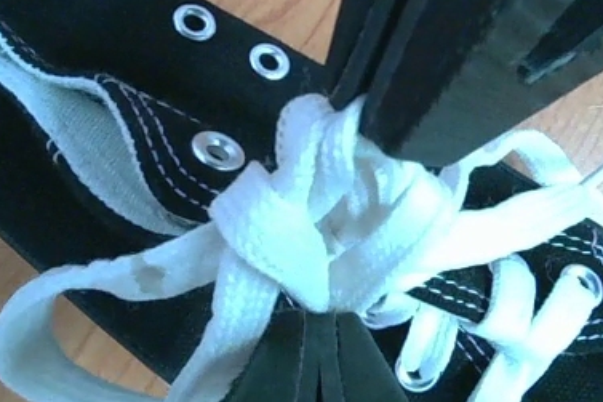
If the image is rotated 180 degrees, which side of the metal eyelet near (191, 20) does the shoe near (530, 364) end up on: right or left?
Left.

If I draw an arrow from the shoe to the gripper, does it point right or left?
Left.

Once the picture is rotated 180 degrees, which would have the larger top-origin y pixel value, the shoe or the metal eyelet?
The metal eyelet.

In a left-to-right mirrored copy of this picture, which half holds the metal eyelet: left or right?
Right.

